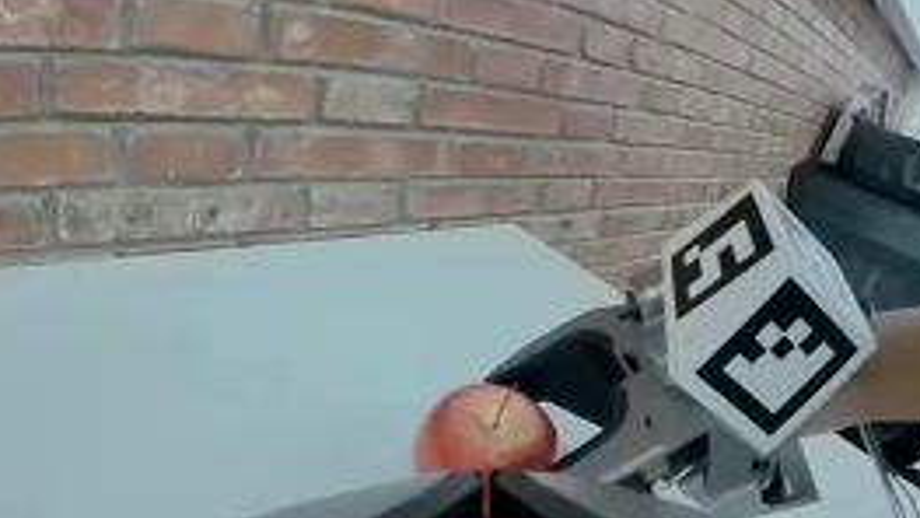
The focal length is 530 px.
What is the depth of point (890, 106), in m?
1.50
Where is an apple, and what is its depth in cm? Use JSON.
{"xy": [484, 432], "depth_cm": 25.5}
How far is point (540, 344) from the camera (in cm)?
32.0
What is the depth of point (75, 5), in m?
0.34
